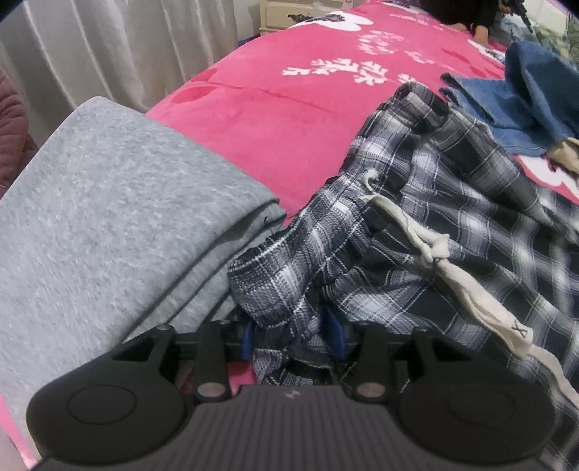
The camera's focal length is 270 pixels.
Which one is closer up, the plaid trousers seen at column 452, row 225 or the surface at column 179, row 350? The surface at column 179, row 350, it seems.
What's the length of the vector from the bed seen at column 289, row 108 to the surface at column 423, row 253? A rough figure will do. Looks like 8 inches.
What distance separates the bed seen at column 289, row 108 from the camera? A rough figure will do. Looks like 10 inches.
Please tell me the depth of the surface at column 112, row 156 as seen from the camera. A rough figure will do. About 6 inches from the camera.
